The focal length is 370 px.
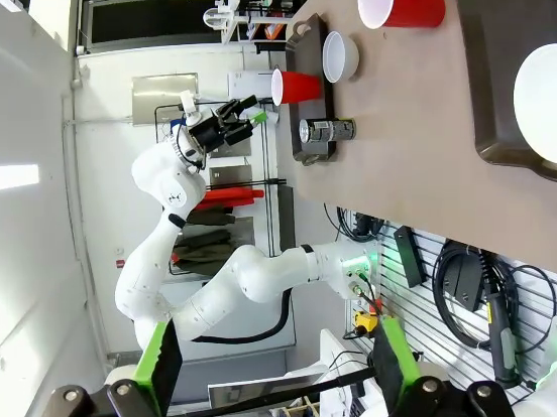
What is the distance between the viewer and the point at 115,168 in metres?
4.074

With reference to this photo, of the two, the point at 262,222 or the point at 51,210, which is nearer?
the point at 51,210

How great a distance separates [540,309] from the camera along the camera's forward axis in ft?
1.589

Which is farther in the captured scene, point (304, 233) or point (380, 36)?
point (304, 233)

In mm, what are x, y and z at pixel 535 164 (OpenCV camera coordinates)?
(285, -51, 334)

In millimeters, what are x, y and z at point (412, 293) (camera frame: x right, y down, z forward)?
(338, 212, 863)

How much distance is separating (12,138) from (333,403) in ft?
9.544

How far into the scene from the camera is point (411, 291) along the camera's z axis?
2.848ft

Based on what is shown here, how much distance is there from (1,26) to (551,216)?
3.461 meters

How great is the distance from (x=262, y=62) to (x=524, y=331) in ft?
15.177

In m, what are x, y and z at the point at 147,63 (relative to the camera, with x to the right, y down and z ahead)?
(-1.644, -1.857, 4.212)

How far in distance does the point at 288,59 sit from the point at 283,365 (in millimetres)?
3824

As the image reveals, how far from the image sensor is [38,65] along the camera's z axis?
293.5cm

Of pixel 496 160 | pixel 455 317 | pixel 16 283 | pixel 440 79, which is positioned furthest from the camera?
pixel 16 283

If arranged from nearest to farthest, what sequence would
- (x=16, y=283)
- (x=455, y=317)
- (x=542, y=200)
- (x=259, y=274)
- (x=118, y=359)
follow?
(x=542, y=200), (x=455, y=317), (x=259, y=274), (x=16, y=283), (x=118, y=359)

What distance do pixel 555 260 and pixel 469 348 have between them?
40.4 centimetres

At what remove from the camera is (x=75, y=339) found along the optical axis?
2909 millimetres

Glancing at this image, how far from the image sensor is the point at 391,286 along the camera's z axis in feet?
3.139

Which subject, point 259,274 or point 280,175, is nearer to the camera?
point 259,274

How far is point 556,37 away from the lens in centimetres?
28.1

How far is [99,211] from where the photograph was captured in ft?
13.145

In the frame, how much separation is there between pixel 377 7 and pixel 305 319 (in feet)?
11.869

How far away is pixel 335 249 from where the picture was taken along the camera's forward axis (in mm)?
1055
